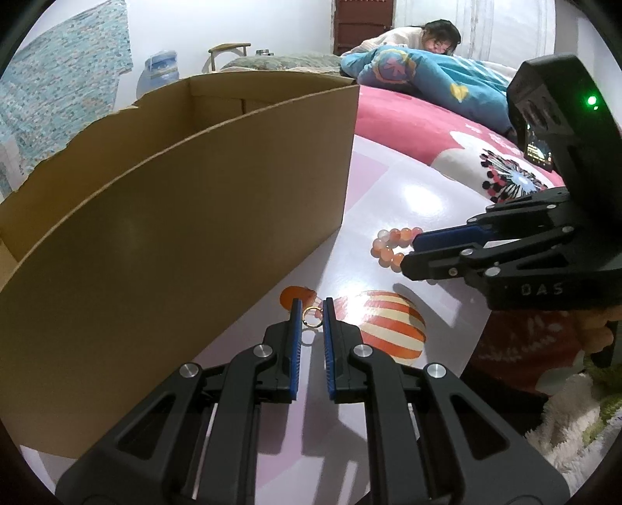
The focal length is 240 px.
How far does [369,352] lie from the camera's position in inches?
2.99

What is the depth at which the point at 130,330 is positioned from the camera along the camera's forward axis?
0.07m

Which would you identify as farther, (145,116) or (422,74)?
(422,74)

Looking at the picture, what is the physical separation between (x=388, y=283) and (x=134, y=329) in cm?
15.1

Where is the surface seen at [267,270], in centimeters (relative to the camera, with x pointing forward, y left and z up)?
(13.5, 2.6, -1.3)

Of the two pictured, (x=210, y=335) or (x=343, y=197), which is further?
(x=343, y=197)

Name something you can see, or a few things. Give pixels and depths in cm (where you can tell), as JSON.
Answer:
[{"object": "bracelet", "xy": [388, 248]}, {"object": "person", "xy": [427, 37]}, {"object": "small gold ring", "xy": [311, 317]}, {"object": "open cardboard box", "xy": [194, 214], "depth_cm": 7.3}]

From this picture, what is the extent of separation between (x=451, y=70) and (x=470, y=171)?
453 millimetres

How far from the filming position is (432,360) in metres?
0.12

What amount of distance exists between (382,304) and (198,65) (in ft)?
7.33

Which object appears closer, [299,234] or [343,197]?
[299,234]

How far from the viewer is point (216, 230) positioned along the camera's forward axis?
0.09 m

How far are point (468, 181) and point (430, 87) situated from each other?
392 mm

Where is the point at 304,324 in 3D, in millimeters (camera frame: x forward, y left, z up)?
(134, 5, -46)

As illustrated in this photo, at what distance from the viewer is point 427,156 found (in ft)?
0.83

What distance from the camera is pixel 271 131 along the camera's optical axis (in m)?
0.08

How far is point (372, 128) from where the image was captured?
290 millimetres

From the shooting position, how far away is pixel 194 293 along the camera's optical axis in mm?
93
